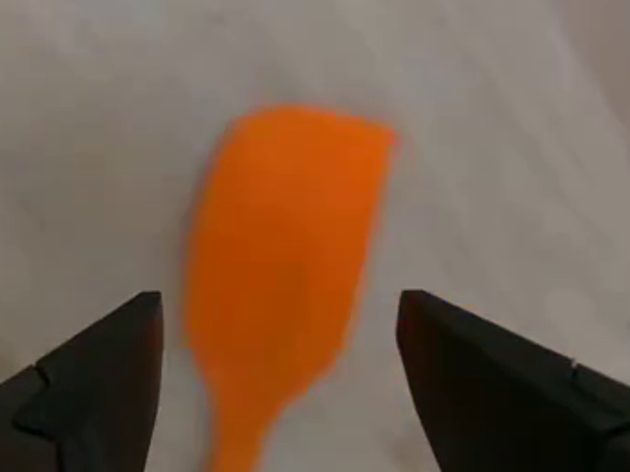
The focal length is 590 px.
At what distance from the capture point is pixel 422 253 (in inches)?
5.79

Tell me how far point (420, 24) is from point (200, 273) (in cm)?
7.4

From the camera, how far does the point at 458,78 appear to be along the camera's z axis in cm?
14.2

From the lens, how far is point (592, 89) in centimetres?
15.8

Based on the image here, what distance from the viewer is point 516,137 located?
5.96 inches

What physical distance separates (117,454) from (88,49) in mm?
75

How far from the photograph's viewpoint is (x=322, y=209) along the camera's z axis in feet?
0.432

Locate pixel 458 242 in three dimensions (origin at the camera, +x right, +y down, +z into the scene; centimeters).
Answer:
(3.4, 0.1, 15.0)

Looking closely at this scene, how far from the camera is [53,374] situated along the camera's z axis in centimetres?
6.8

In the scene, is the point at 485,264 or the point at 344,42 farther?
the point at 485,264

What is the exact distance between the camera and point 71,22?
0.105m

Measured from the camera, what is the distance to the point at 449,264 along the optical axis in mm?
151

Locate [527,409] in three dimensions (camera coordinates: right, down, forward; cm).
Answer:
(2.4, 2.0, 7.4)

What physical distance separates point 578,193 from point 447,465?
9.5 centimetres

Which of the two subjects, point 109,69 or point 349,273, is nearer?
point 109,69

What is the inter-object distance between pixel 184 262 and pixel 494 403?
68 mm

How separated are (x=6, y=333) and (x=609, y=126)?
0.153 m

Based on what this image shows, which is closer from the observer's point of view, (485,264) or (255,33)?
(255,33)

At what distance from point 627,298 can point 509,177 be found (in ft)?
0.177

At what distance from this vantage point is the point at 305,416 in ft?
0.469

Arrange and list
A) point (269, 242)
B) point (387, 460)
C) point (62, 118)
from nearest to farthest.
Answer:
point (62, 118) → point (269, 242) → point (387, 460)

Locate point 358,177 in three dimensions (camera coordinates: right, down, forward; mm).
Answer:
(9, -13, 134)

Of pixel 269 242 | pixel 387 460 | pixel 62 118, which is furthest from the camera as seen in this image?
pixel 387 460
